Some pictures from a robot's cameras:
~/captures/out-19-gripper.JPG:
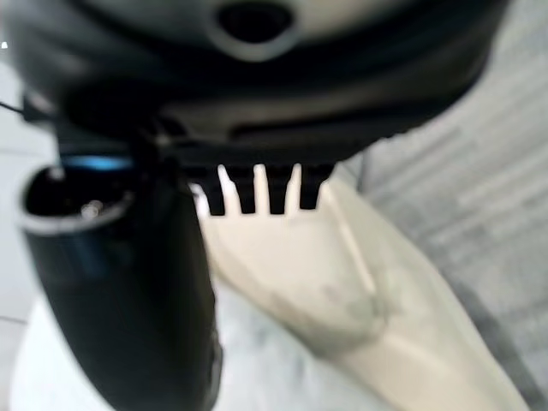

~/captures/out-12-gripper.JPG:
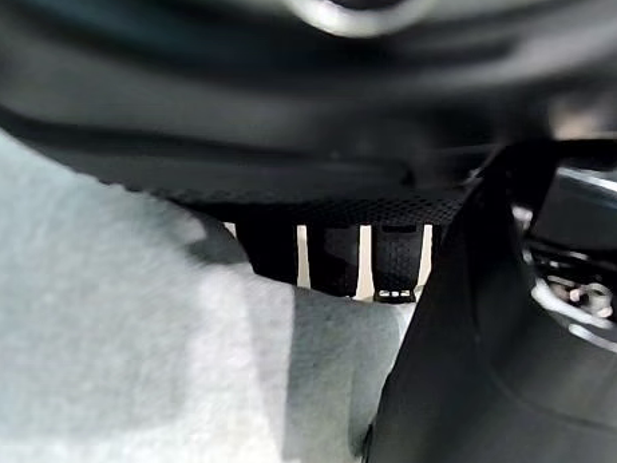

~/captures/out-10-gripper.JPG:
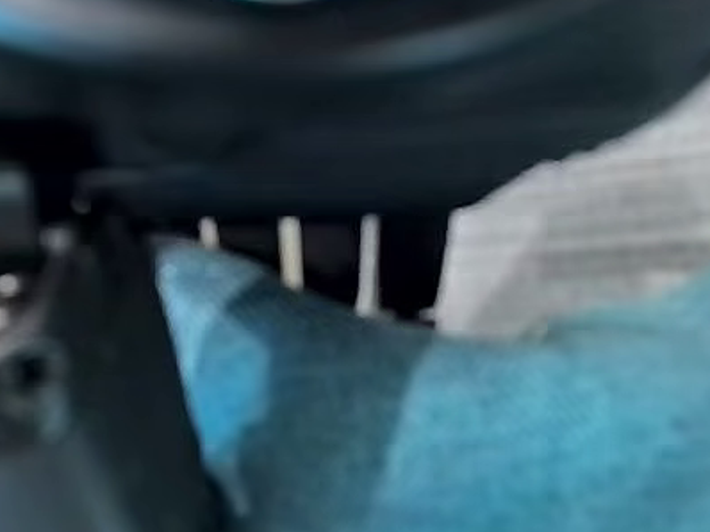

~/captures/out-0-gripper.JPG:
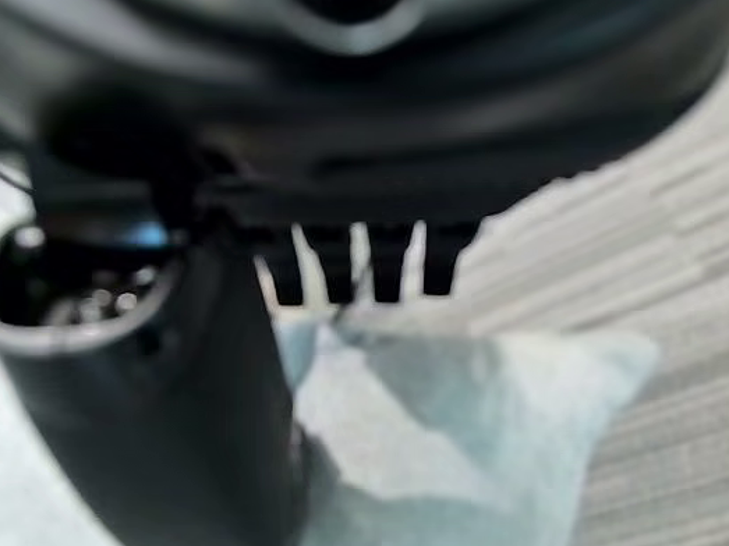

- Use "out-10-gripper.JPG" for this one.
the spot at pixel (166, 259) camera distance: 104 mm
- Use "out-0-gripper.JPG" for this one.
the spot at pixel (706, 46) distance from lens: 51 mm
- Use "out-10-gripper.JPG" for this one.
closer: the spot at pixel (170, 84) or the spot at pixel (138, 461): the spot at pixel (170, 84)
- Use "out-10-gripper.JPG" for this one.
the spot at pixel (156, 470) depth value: 81 mm
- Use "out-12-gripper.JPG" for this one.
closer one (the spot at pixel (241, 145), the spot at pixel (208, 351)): the spot at pixel (241, 145)
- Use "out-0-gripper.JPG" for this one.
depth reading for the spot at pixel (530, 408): 180 mm
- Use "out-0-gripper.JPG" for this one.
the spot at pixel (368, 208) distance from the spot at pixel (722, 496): 580 mm
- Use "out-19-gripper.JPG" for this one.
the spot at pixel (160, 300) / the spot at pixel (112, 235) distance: 25 mm
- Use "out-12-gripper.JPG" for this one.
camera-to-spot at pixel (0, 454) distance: 78 mm
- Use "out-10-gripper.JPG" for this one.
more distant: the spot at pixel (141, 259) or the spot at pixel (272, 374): the spot at pixel (272, 374)
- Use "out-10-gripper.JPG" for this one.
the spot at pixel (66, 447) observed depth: 65 mm
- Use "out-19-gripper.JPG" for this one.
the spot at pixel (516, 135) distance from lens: 582 mm
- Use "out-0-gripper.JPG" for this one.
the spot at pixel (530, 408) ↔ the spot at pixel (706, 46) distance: 159 mm
